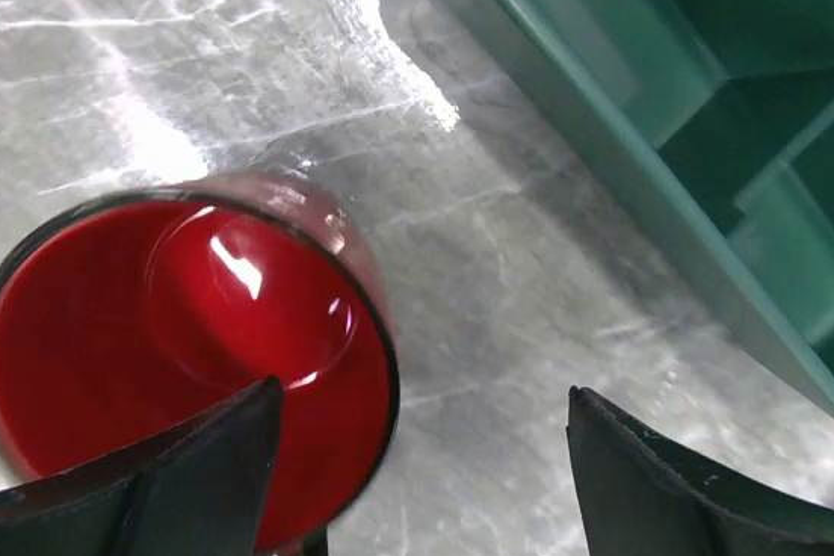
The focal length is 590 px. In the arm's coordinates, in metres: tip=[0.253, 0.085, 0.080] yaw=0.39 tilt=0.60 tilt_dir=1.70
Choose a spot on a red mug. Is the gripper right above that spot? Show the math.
Red mug: pixel (144, 304)
Where the gripper would land: (398, 318)
Gap right in the picture ~ -0.083 m
Gap up in the picture ~ 0.012 m
Picture right, in the arm's axes = (cos(yaw), sin(yaw)) = (cos(0.39), sin(0.39)) = (0.925, 0.380)
Picture up, in the arm's axes = (-sin(yaw), cos(yaw)) = (-0.380, 0.925)
Move = gap right * picture right + gap up * picture up = -0.083 * (0.925, 0.380) + 0.012 * (-0.380, 0.925) = (-0.081, -0.020) m
Goal = tip + move = (0.253, 0.085) + (-0.081, -0.020) = (0.172, 0.065) m
Length of the move = sqrt((-0.081)**2 + (-0.020)**2) = 0.083 m
Lined up (within 0.02 m)? 0.083 >= 0.02, so no
